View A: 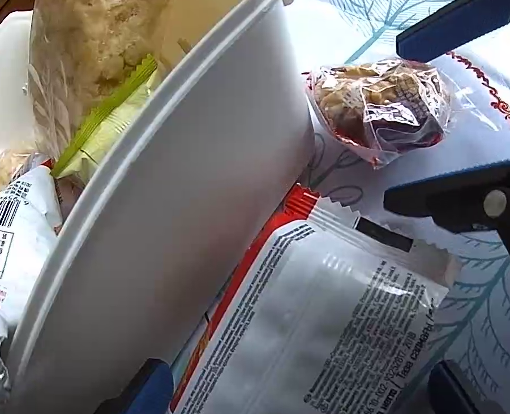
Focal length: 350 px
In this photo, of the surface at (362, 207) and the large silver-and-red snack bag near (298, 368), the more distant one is the surface at (362, 207).
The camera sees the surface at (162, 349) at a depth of 4.1 inches.
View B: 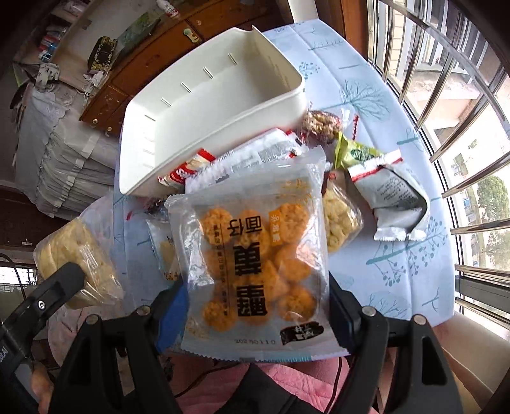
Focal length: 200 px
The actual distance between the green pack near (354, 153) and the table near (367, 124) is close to 2.5 inches.
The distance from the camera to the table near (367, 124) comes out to 8.5 inches.
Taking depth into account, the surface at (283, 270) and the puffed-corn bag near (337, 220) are 4.9 inches apart.
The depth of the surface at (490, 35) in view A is 4.5 inches.
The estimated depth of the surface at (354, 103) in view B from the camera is 8.8 inches.
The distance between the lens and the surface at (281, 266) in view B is 3.6 inches.
